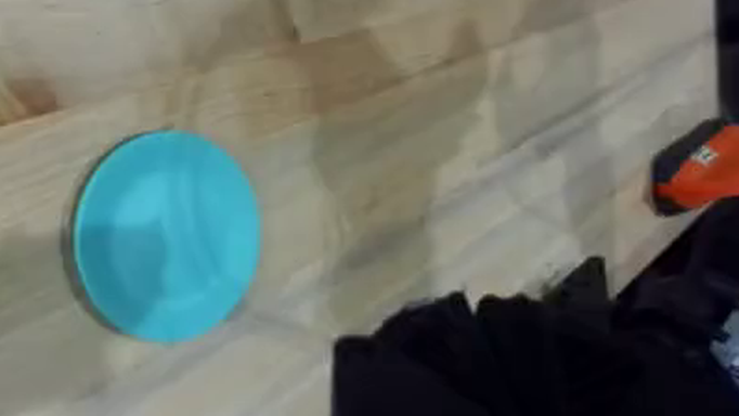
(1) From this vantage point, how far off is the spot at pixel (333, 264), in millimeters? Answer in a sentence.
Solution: Along the camera's viewing axis, the spot at pixel (333, 264) is 466 mm out.
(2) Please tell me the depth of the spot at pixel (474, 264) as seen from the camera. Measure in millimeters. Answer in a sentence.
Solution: The camera's distance to the spot at pixel (474, 264) comes out to 588 mm.
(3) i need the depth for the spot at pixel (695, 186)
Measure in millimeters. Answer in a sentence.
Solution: The picture puts the spot at pixel (695, 186) at a depth of 824 mm.
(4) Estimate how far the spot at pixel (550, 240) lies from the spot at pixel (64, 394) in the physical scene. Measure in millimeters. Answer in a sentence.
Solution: The spot at pixel (550, 240) lies at a distance from the spot at pixel (64, 394) of about 487 mm.
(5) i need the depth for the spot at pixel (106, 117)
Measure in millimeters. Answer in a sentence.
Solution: The camera's distance to the spot at pixel (106, 117) comes out to 345 mm.
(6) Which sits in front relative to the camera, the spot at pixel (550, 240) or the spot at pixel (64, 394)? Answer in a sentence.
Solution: Between the spot at pixel (550, 240) and the spot at pixel (64, 394), the one closer to the camera is the spot at pixel (64, 394).
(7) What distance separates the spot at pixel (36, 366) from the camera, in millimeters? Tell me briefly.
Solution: The depth of the spot at pixel (36, 366) is 317 mm.
